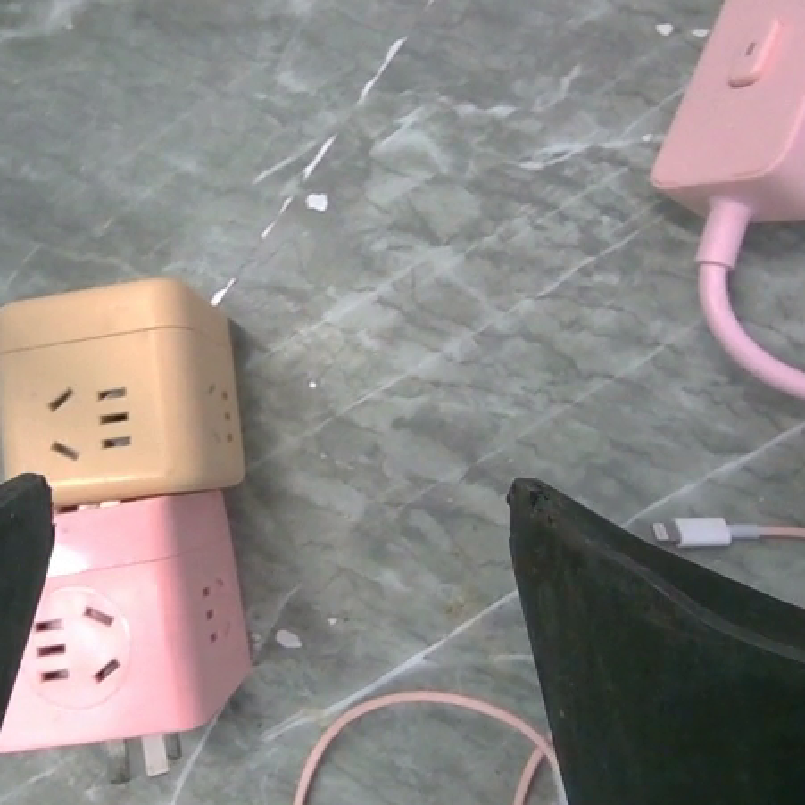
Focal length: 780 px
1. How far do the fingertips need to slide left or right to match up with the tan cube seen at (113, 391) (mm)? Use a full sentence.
To line the gripper up with the tan cube seen at (113, 391), it needs to move 45mm to the left.
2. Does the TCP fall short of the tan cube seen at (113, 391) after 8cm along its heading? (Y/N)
N.
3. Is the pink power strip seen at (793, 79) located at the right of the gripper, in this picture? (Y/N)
Y.
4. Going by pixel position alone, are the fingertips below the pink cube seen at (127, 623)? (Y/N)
N.
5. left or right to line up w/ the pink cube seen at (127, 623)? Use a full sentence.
Aligning the TCP with the pink cube seen at (127, 623) requires a shift to the left.
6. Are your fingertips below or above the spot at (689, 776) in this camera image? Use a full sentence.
In the camera image, the fingertips are above the spot at (689, 776).
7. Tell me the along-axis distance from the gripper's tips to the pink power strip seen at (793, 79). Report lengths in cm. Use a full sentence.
For the fingertips to be even with the pink power strip seen at (793, 79), the arm must advance 10.4cm.
